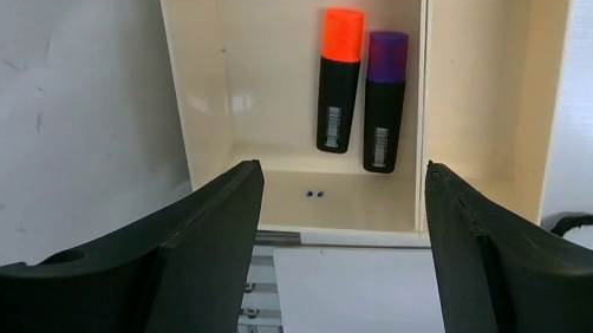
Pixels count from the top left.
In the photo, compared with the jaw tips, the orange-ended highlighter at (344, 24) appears higher.
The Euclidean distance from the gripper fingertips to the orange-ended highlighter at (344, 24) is 17.5cm.
